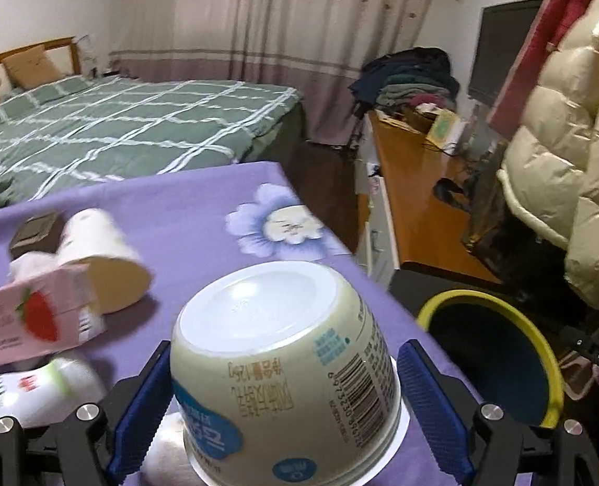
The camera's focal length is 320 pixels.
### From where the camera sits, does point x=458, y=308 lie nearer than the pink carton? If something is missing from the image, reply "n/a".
Nope.

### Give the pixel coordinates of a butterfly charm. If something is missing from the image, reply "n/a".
n/a

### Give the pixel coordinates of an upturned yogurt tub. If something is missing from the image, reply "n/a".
x=288, y=364

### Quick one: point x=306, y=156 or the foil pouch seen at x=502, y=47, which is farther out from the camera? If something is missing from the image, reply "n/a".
n/a

